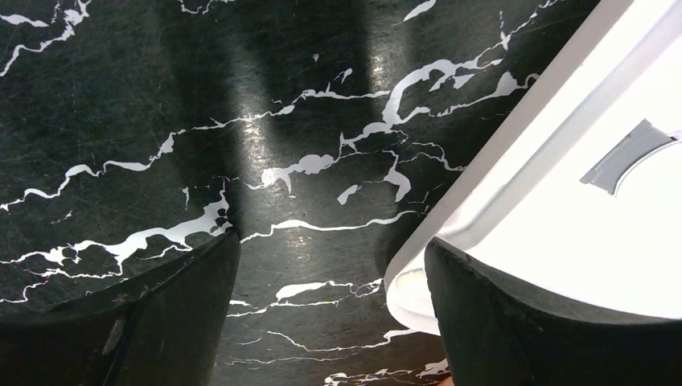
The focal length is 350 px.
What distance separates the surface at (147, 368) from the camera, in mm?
78 mm
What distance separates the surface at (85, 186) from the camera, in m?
0.131 m
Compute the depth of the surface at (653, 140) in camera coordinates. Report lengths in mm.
123 mm
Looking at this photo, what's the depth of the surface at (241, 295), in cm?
17.6 cm
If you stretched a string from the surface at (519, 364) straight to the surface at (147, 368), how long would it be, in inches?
3.2 in
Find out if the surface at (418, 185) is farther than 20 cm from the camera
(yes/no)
No
